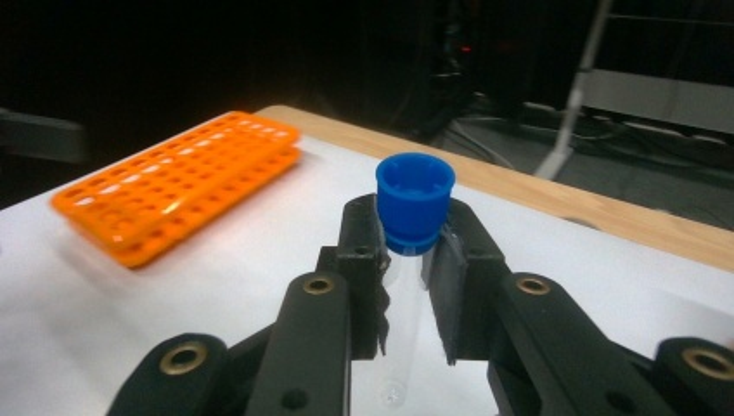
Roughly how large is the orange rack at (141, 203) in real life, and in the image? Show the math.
Physical size ≈ 24.0 cm
Edge pixels: (86, 235), (296, 130)
Apparent size = √((296 - 86)² + (235 - 130)²) = 235 px
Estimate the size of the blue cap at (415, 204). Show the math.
Physical size ≈ 2.2 cm
Edge pixels: (415, 153), (415, 253)
Apparent size = 253 - 153 = 100 px
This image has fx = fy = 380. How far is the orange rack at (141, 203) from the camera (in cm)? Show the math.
Depth = focal length × physical size / apparent size = 380 × 24.0 / 235 = 38.8 cm
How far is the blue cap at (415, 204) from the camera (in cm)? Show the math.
Depth = focal length × physical size / apparent size = 380 × 2.2 / 100 = 8.4 cm
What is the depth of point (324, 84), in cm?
162.4
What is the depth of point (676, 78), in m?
1.366
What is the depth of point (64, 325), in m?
0.304
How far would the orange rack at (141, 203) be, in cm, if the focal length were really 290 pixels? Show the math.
Depth = focal length × physical size / apparent size = 290 × 24.0 / 235 = 29.6 cm
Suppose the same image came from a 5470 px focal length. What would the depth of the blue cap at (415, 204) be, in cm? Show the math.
Depth = focal length × physical size / apparent size = 5470 × 2.2 / 100 = 120.3 cm
